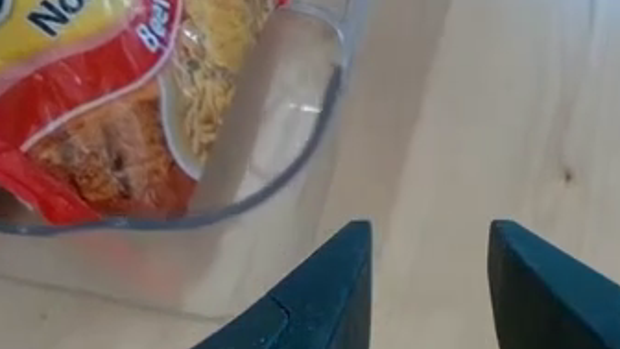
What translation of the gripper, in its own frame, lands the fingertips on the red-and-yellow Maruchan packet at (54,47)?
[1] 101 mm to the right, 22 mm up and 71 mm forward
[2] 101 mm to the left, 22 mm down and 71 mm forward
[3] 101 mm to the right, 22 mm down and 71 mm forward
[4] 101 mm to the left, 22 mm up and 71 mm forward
[4] 101 mm to the left, 22 mm up and 71 mm forward
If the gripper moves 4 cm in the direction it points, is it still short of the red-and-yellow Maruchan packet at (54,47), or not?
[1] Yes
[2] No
[1] Yes
